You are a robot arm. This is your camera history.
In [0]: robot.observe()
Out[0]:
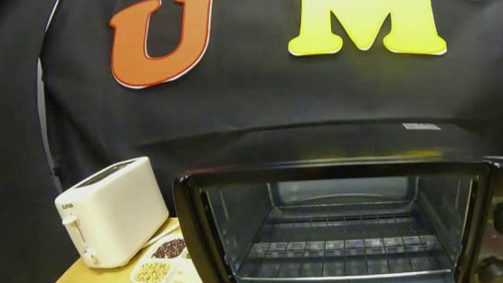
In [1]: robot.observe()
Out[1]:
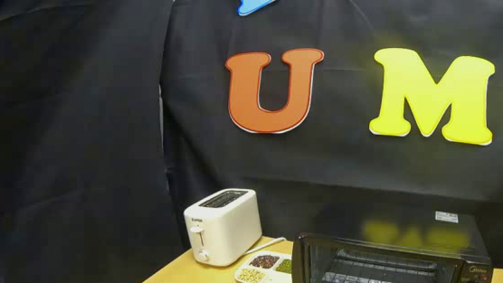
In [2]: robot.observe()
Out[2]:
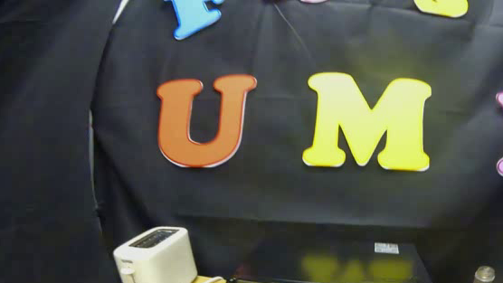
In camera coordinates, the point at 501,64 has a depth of 59.4 cm.
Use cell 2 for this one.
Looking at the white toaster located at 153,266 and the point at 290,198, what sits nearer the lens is the white toaster located at 153,266.
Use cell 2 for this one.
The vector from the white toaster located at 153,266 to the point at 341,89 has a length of 67.1 cm.
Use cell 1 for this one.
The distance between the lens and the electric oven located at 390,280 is 44.4 cm.
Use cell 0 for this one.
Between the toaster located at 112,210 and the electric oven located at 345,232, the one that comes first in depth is the electric oven.
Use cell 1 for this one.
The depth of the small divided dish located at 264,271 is 58.4 cm.
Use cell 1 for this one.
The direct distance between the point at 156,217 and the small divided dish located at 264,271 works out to 49.8 cm.
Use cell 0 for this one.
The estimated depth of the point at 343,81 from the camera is 57.2 cm.
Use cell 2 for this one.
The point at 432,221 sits 62.3 cm from the camera.
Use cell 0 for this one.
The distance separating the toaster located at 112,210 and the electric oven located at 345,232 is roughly 37.7 cm.
